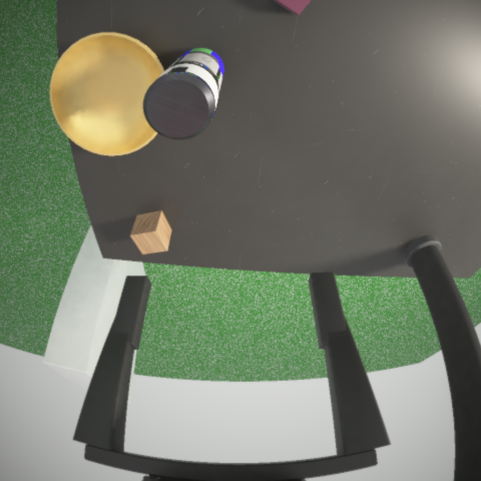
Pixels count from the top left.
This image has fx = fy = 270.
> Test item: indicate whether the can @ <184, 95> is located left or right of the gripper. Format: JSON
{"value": "left"}
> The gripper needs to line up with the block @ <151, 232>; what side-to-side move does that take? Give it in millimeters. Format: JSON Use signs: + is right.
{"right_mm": -136}
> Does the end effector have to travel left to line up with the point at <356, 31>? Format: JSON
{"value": false}
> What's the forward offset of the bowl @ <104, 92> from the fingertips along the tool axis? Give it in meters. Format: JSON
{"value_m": 0.245}
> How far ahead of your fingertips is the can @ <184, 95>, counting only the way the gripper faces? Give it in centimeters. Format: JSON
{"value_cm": 11.8}
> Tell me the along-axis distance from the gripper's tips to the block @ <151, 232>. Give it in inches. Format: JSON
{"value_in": 8.1}
